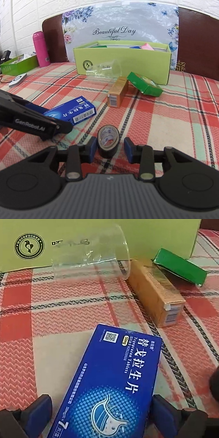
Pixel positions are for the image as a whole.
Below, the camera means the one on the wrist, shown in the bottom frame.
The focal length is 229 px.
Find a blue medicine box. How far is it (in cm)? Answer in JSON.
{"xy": [113, 396], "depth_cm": 13.9}
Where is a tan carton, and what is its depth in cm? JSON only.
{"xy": [156, 292], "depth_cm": 20.5}
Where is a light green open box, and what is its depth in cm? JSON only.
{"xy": [92, 224], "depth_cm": 24.3}
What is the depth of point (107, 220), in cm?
24.3
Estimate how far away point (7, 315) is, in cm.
21.7
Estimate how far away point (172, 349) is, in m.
0.199
